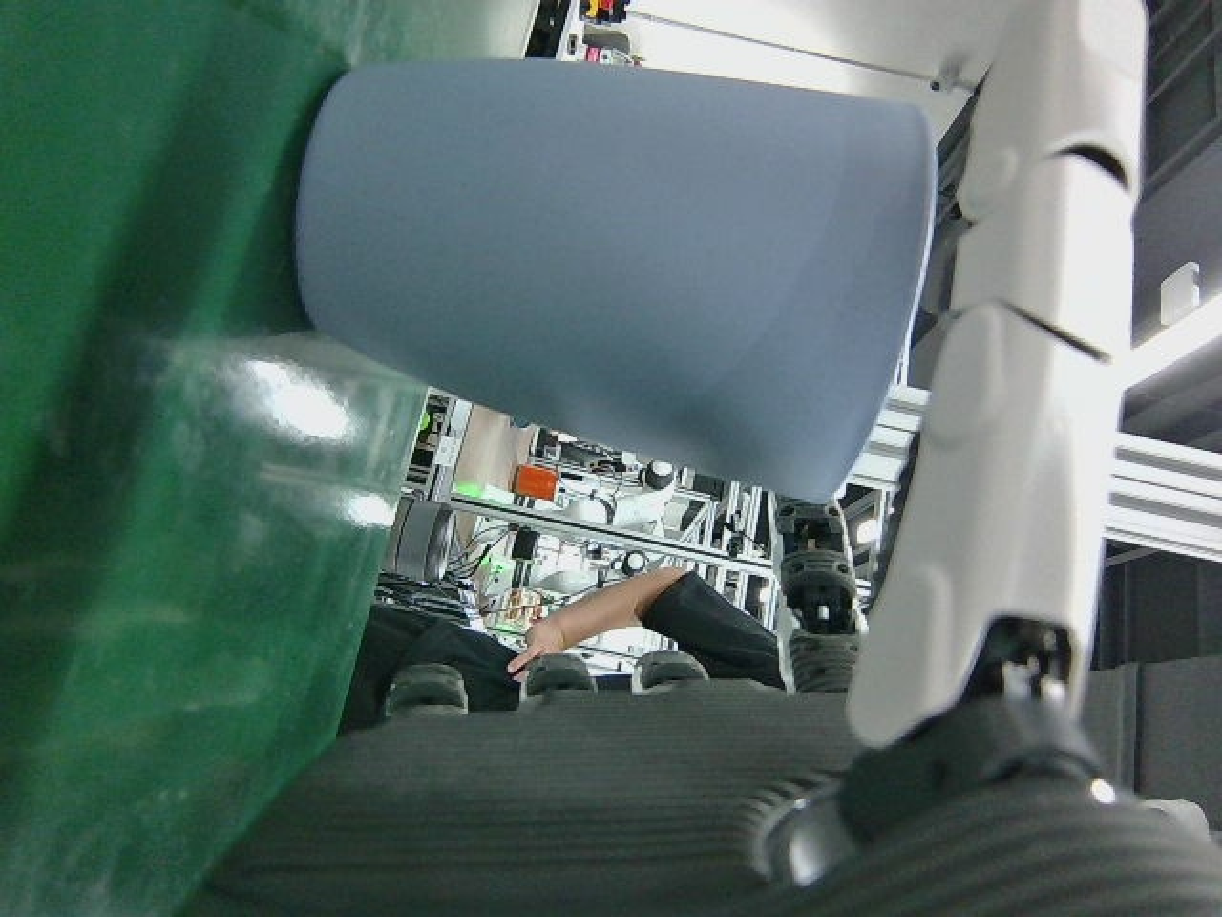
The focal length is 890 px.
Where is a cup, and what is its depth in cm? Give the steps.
Pixel: (611, 266)
Endpoints: (297, 219), (915, 310)
Size in pixels = √((915 − 297)² + (310 − 219)²) = 625 px
Physical size ≈ 10.5 cm
Distance from the camera = focal length × physical size / size in pixels = 890 × 10.5 / 625 = 15.0 cm
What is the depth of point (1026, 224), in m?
0.102
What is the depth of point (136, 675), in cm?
13.4
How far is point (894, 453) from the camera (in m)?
0.533
